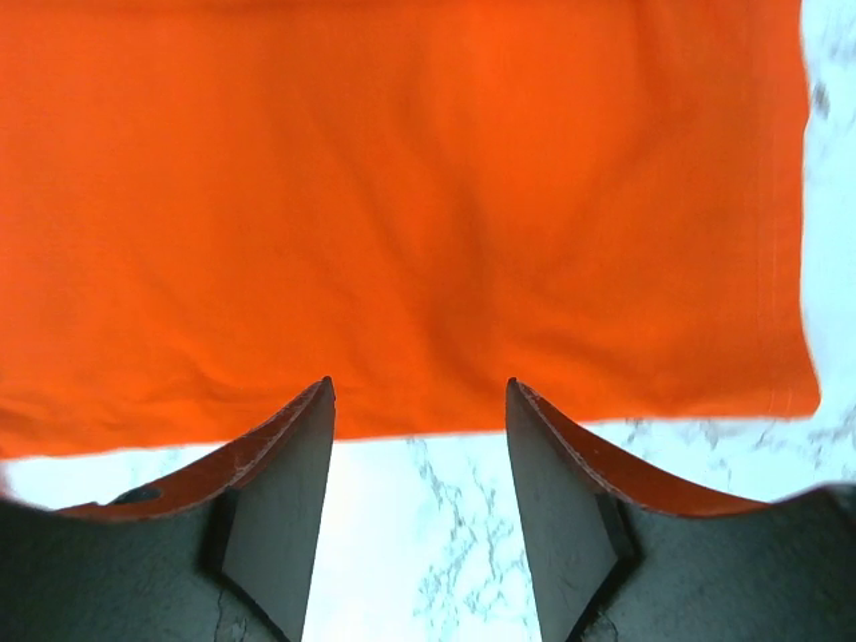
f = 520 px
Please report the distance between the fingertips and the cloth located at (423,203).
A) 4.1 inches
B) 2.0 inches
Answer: A
